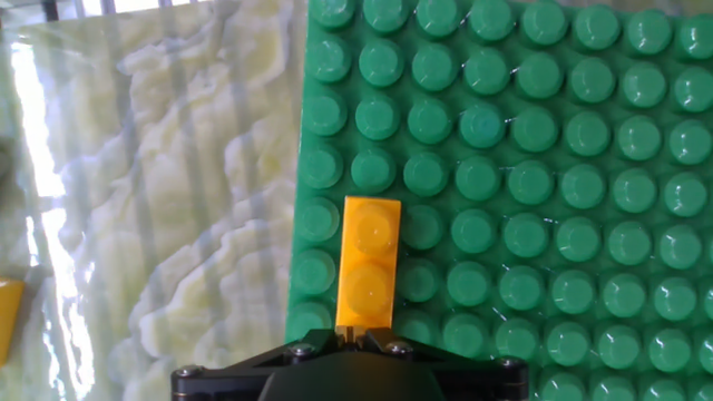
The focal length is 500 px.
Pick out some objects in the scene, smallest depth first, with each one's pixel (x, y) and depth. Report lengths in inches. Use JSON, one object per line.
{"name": "orange toy brick", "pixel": [371, 226], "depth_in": 10.4}
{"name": "green toy brick baseplate", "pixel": [549, 165], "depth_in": 12.0}
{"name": "orange toy brick", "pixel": [10, 291], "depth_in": 13.5}

